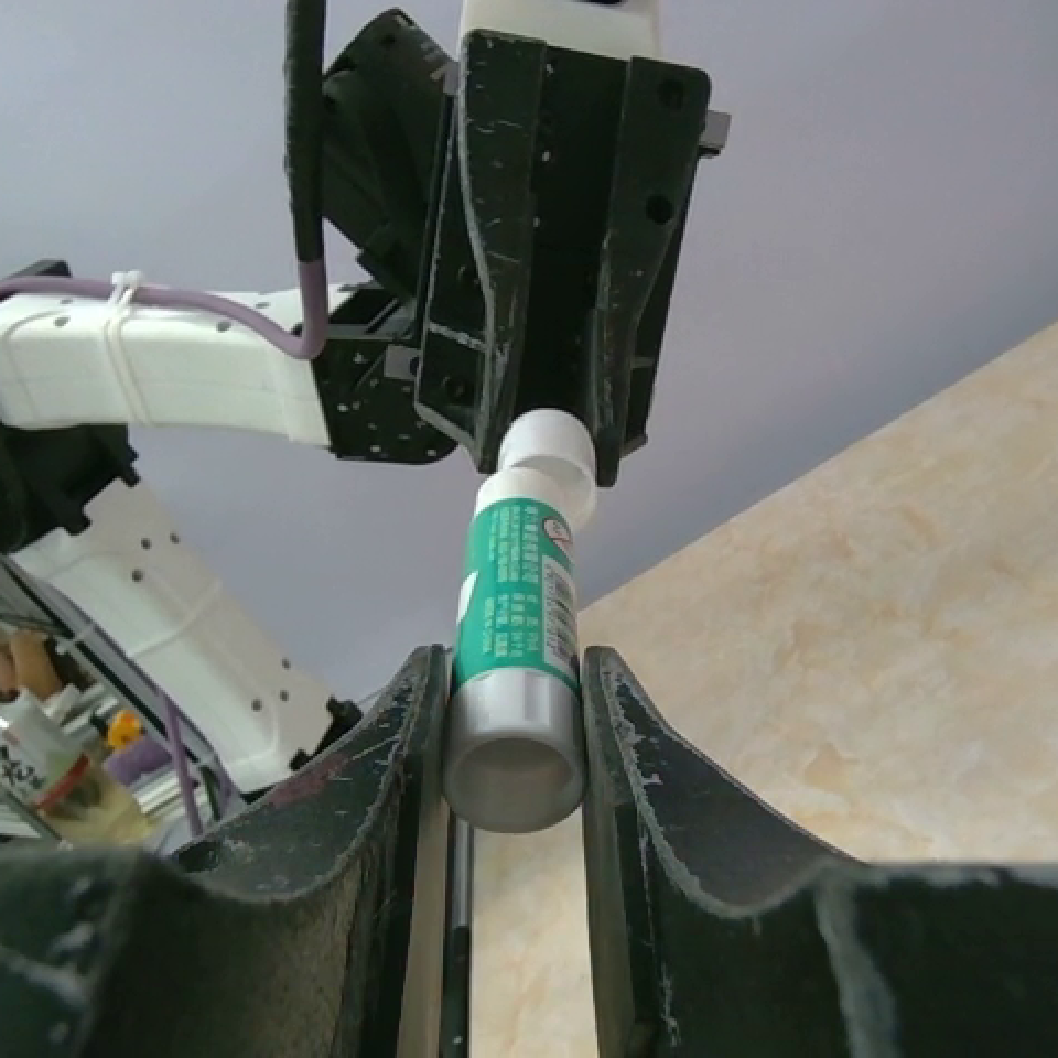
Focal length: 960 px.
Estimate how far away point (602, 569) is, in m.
0.911
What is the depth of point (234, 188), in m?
0.751
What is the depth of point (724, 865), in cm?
7.0
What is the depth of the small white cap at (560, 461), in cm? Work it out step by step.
True size ≈ 2.2 cm
Edges: (514, 423), (596, 490)
Apparent size = √((596 − 514)² + (490 − 423)²) = 106 px
Depth = focal length × true size ÷ apparent size = 960 × 2.2 ÷ 106 = 19.9 cm
